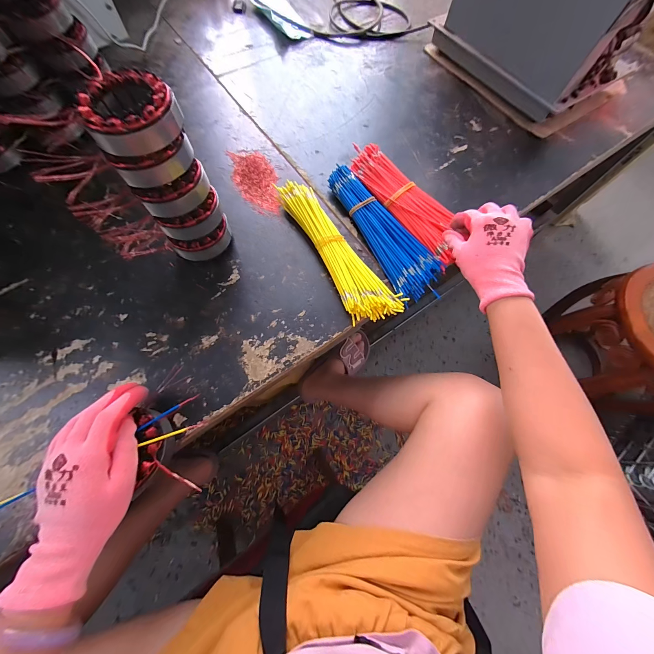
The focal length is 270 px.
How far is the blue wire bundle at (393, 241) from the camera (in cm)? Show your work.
Edges: (328, 184), (438, 296)
Real size ~ 24.6 cm
Apparent size = sqrt((438 - 328)**2 + (296 - 184)**2) = 157 px
Depth = focal length * real size / apparent size = 270 * 24.6 / 157 = 42.3 cm
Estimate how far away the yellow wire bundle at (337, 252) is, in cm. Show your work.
Edges: (276, 186), (389, 315)
Real size ~ 25.9 cm
Apparent size = sqrt((389 - 276)**2 + (315 - 186)**2) = 171 px
Depth = focal length * real size / apparent size = 270 * 25.9 / 171 = 40.9 cm
